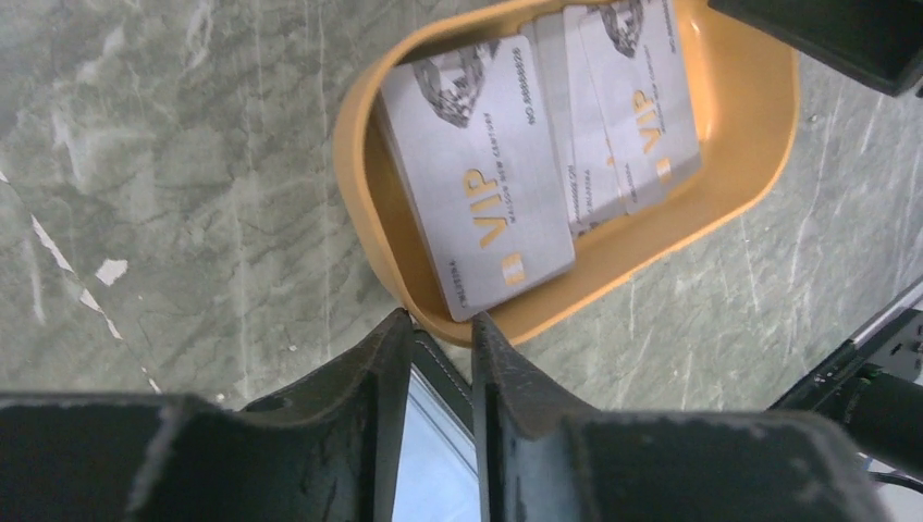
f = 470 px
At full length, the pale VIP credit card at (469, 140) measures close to 8.5 centimeters.
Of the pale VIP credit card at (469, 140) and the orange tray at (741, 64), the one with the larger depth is the orange tray.
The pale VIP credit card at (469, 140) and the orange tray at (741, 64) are 13.8 centimeters apart.
